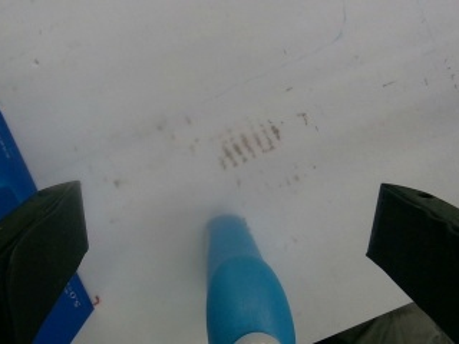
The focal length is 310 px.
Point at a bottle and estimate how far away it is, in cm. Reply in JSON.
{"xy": [245, 287], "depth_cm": 19.2}
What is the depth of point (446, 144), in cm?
33.7
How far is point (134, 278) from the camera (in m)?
0.35
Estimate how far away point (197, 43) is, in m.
0.33
